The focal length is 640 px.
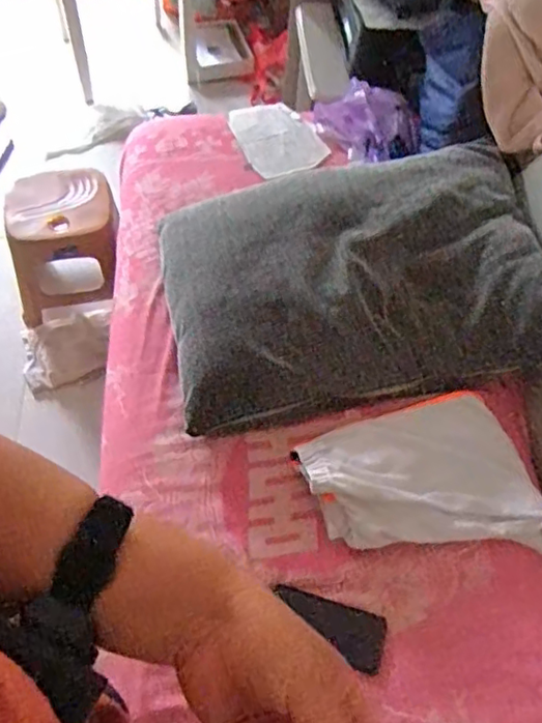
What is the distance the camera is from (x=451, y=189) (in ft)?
3.573

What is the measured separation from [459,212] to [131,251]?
1.960ft

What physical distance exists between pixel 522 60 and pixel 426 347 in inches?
21.71

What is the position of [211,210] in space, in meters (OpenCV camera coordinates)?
(-0.104, -0.263, 1.114)

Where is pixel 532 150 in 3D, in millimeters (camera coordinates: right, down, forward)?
(439, -355, 1103)

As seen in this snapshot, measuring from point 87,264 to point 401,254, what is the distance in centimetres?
73.5

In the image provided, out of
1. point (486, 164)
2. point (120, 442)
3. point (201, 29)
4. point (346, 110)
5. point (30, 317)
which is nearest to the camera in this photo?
point (120, 442)

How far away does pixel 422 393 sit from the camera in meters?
1.033

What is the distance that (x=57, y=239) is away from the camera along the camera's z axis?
4.579ft

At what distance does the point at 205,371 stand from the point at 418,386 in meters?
0.339

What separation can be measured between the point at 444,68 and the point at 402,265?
17.08 inches

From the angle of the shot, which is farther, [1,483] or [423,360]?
[423,360]

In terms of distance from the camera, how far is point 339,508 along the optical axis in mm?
920

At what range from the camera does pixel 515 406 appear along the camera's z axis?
40.18 inches

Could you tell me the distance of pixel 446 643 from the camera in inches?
33.67

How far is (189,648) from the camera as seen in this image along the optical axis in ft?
1.042

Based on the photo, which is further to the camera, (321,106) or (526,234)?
(321,106)

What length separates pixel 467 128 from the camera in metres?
1.217

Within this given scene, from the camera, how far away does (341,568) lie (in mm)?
899

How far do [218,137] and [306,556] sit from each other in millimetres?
881

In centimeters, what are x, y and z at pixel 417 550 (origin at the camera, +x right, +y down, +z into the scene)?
(20.7, 27.0, 91.8)

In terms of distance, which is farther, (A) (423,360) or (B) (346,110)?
(B) (346,110)

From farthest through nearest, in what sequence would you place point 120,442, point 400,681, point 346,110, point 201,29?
point 201,29
point 346,110
point 120,442
point 400,681
